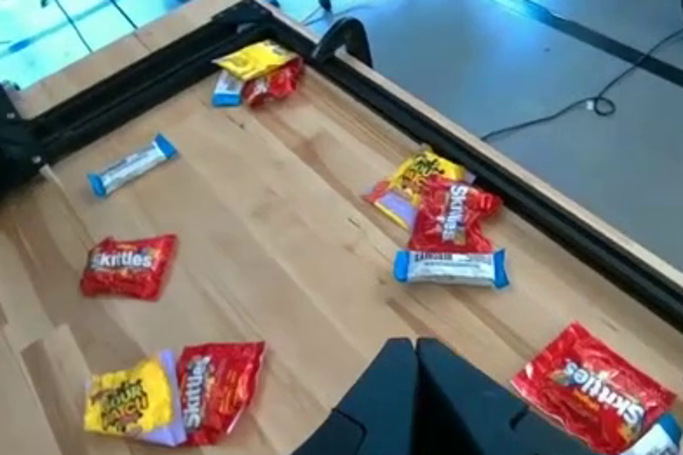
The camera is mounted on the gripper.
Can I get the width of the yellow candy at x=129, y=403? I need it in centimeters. roughly 7 cm
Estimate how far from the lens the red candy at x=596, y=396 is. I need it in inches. roughly 15 in
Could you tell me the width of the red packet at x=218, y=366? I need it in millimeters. roughly 56 mm
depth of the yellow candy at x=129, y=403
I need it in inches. roughly 17 in
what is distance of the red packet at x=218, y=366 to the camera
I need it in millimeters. roughly 441 mm
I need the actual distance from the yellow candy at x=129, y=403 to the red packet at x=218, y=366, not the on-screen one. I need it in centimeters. roughly 7 cm
